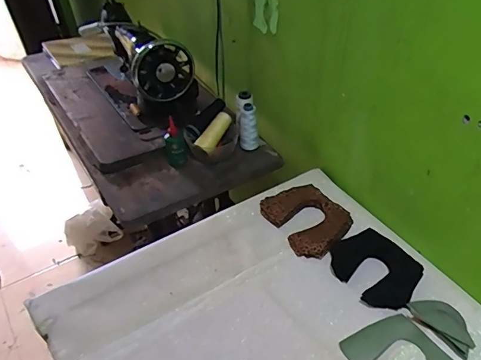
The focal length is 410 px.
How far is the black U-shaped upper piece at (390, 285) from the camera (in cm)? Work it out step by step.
Opposite edges: (335, 242), (409, 302)
Actual size ~ 17.3 cm
Apparent size = sqrt((409 - 335)**2 + (302 - 242)**2) = 95 px
Depth = focal length * actual size / apparent size = 410 * 17.3 / 95 = 74.7 cm
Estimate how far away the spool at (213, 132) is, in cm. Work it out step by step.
Opposite edges: (230, 115), (201, 149)
Actual size ~ 10.2 cm
Apparent size = sqrt((230 - 201)**2 + (149 - 115)**2) = 45 px
Depth = focal length * actual size / apparent size = 410 * 10.2 / 45 = 92.9 cm
